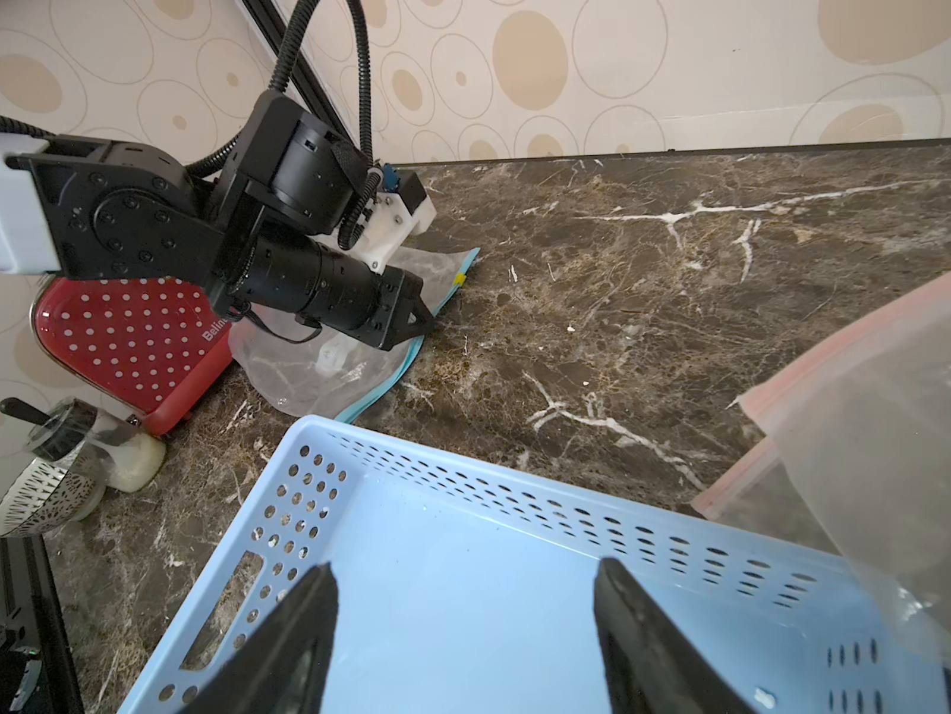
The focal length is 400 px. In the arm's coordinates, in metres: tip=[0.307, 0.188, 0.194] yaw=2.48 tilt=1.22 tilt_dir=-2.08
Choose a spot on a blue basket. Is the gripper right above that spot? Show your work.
Blue basket: pixel (463, 548)
Going straight down, the gripper lands at: (588, 669)
Gap right in the image ≈ -0.074 m
Gap up in the image ≈ 0.068 m
Image right, in the arm's axes = (cos(yaw), sin(yaw)) = (cos(2.48), sin(2.48)) = (-0.789, 0.614)
Image up, in the arm's axes = (-sin(yaw), cos(yaw)) = (-0.614, -0.789)
Move = gap right × image right + gap up × image up = -0.074 × (-0.789, 0.614) + 0.068 × (-0.614, -0.789) = (0.017, -0.099) m
Goal = tip + move = (0.307, 0.188) + (0.017, -0.099) = (0.324, 0.089) m
Distance to move = √(0.017² + (-0.099)²) = 0.100 m
Lined up (within 0.02 m)? 0.100 ≥ 0.02, so no
